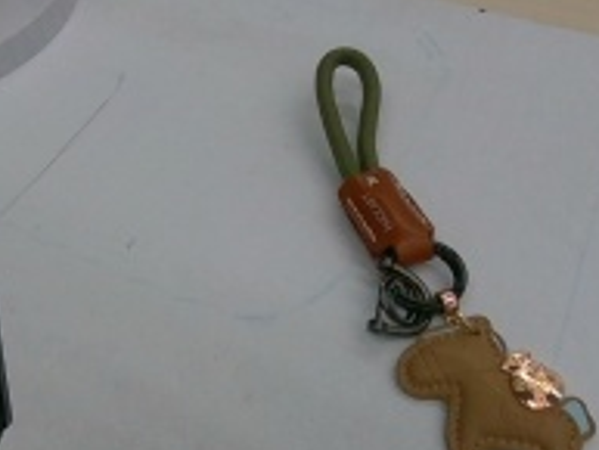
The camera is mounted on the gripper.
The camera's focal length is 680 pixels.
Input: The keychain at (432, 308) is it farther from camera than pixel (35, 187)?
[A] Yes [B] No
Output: [B] No
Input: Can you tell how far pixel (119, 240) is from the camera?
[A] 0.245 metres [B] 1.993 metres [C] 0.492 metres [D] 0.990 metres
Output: [A] 0.245 metres
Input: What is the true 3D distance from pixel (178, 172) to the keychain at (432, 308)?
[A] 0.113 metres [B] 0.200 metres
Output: [A] 0.113 metres
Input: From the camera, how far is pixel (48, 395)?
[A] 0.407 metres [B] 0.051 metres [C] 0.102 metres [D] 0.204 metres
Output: [D] 0.204 metres
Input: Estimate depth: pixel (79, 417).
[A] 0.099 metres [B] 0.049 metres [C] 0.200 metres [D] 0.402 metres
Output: [C] 0.200 metres
